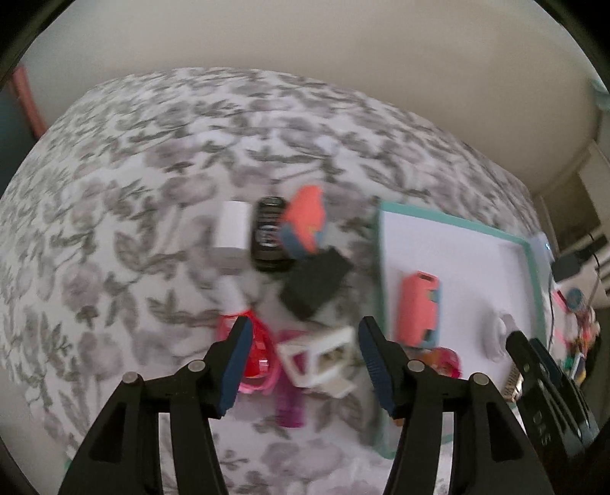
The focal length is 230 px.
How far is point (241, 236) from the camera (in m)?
0.17
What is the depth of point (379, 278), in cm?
19.1
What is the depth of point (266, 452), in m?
0.14
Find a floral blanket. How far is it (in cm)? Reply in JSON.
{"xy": [109, 210], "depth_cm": 19.7}
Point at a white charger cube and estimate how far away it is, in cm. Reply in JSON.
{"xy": [229, 251], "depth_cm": 16.7}
